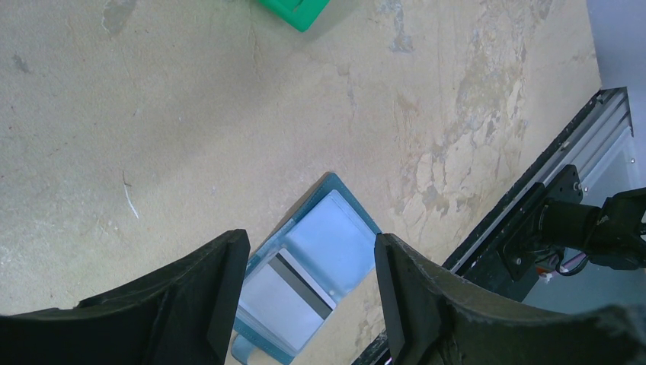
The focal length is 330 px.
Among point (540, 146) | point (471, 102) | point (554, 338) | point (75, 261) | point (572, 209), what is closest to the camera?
point (554, 338)

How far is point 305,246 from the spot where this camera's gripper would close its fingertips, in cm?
14.8

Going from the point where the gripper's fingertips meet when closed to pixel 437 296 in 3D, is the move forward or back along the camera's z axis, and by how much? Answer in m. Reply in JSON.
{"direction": "back", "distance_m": 0.072}

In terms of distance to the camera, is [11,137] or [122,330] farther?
[11,137]

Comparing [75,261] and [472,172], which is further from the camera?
[472,172]

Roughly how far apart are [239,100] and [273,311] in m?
0.180

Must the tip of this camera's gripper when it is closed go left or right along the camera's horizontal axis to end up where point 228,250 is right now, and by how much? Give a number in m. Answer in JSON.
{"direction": "left", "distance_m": 0.029}

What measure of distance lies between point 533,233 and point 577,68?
265 mm

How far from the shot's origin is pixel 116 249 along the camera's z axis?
0.232 m

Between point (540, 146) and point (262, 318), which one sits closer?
point (262, 318)

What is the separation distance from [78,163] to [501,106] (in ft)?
1.470

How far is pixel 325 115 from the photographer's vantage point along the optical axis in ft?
0.983

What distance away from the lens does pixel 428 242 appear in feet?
1.260

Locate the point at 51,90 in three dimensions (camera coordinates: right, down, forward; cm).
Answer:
(-17.4, -5.9, 20.5)

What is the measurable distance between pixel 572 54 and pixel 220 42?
513mm

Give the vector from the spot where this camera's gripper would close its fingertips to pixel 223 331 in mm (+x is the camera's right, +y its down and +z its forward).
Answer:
(-29, 28, -32)

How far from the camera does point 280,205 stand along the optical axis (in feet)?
0.947

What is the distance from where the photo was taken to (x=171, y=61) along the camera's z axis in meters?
0.235

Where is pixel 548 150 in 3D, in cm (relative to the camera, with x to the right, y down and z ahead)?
(32.9, -5.0, 48.3)

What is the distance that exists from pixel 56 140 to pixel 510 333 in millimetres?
263

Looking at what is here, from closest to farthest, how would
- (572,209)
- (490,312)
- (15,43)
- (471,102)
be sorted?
1. (490,312)
2. (15,43)
3. (471,102)
4. (572,209)

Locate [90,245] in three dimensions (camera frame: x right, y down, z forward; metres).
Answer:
(-0.163, 0.042, 0.224)

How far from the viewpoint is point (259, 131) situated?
0.272m

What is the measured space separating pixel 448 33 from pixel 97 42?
0.329 meters

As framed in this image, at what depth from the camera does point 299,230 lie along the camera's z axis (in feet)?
0.943

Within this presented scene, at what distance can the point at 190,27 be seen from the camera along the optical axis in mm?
238

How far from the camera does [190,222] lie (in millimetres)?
254
